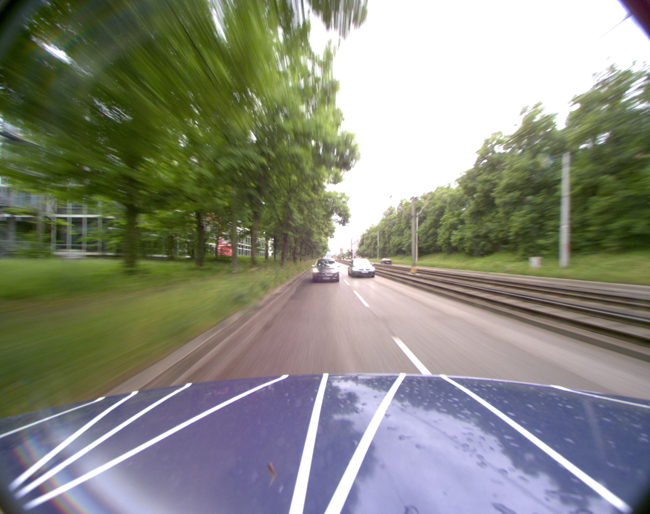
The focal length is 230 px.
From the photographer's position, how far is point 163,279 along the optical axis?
461 inches

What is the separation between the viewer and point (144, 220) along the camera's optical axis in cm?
1545

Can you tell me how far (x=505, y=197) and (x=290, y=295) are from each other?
94.9ft

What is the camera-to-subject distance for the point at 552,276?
18697 mm

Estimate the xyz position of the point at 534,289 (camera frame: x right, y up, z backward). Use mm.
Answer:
(10317, -1496, -11336)

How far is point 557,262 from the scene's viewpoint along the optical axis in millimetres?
20351

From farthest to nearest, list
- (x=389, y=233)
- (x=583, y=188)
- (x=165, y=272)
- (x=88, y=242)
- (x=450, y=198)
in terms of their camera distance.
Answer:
1. (x=389, y=233)
2. (x=450, y=198)
3. (x=88, y=242)
4. (x=583, y=188)
5. (x=165, y=272)

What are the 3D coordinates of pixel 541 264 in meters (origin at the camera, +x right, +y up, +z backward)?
(19.67, -0.44, -20.87)

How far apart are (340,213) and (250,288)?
1271cm

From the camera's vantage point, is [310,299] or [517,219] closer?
[310,299]

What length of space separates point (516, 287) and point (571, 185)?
16.0 metres

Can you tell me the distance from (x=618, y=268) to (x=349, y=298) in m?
20.5

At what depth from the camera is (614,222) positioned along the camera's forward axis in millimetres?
17514

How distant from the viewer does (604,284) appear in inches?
589

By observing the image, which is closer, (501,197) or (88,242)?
(88,242)

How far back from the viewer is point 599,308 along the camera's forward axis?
7.32 meters

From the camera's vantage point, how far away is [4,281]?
843 cm

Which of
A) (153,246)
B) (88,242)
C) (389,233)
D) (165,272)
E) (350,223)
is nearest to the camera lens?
(165,272)

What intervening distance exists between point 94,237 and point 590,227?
46638mm

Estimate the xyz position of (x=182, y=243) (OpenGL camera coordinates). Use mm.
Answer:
(-20448, 2309, -32408)

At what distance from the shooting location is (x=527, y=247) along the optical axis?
78.9 feet

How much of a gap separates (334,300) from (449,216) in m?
37.7
